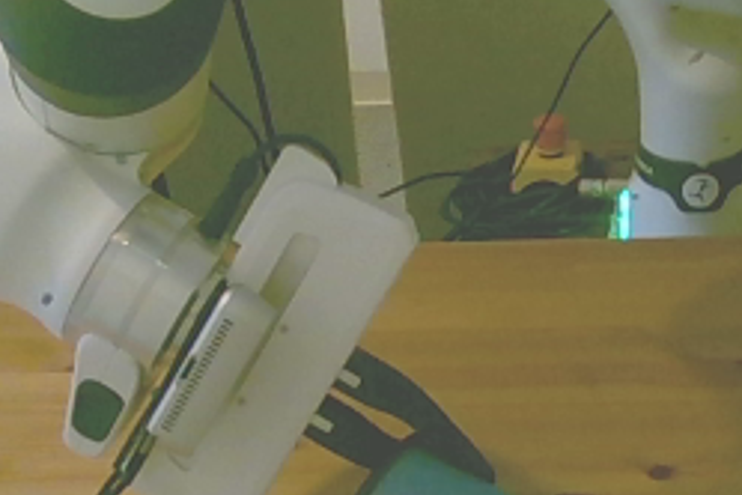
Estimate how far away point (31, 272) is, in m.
0.545
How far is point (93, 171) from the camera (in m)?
0.566
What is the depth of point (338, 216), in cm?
56.3
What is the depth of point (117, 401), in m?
0.570
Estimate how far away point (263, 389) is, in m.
0.587
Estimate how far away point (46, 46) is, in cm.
48.9
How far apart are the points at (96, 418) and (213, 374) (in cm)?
6.0
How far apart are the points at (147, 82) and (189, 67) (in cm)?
2.0
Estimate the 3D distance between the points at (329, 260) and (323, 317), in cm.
2.9
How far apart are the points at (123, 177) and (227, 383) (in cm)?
11.4
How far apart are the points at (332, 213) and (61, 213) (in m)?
0.125
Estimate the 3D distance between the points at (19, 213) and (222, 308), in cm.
10.1
